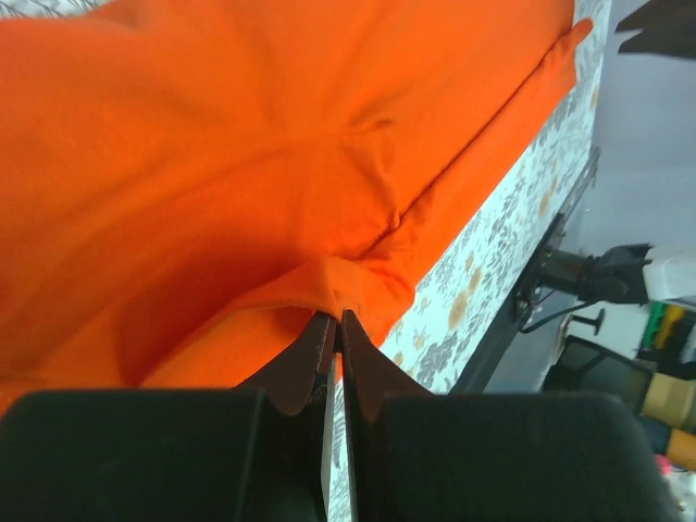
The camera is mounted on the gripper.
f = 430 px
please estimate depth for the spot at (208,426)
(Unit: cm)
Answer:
3.2 centimetres
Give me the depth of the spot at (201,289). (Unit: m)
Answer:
0.186 metres
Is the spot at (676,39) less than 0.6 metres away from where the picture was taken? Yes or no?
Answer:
Yes
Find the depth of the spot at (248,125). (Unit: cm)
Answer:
17.5 centimetres
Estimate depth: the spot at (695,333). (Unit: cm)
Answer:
241.9 centimetres
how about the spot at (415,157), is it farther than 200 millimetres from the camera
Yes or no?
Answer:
Yes
